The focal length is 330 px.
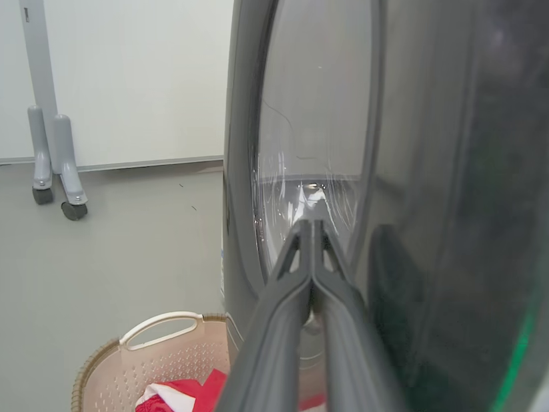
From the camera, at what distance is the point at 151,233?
0.943 metres

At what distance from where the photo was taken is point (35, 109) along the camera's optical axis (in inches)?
37.52

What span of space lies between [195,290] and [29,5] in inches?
32.26

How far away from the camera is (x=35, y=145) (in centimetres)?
97.8

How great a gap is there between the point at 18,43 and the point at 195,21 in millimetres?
488

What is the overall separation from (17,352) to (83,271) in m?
0.230

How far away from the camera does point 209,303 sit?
719 mm

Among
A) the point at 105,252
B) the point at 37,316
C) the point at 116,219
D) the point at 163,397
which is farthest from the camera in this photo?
the point at 116,219

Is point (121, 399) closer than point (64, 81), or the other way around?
point (121, 399)

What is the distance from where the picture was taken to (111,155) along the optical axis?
1100 mm

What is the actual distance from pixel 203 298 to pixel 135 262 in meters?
0.214

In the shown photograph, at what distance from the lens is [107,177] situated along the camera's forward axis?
1234mm

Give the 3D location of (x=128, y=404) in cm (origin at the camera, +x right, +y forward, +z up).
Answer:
(-20.0, 44.0, -27.1)

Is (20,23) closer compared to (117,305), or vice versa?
(117,305)

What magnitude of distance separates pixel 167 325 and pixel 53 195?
0.795 metres

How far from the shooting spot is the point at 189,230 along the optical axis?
978mm

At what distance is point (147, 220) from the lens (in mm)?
1000

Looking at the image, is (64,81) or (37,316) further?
(64,81)

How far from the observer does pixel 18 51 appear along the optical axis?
3.088 ft

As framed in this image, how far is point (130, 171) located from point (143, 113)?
29.6cm

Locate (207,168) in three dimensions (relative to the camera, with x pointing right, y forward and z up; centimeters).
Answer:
(-27.9, 138.6, 15.6)

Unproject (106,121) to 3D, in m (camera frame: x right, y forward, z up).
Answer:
(-0.516, 1.052, 0.259)

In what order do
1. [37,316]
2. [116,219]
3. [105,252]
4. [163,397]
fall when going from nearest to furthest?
[163,397] < [37,316] < [105,252] < [116,219]
